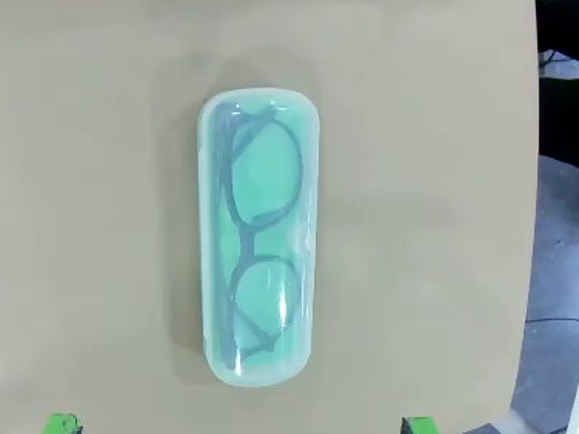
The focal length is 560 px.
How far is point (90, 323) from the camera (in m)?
0.302
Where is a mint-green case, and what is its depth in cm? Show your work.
Pixel: (256, 237)
Edge pixels: (258, 88), (258, 387)
Size in the image = 387 - 88 = 299 px
Real size: about 16.5 cm
Depth = focal length * real size / size in the image = 560 * 16.5 / 299 = 30.9 cm
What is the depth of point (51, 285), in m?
0.288
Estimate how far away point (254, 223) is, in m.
0.286
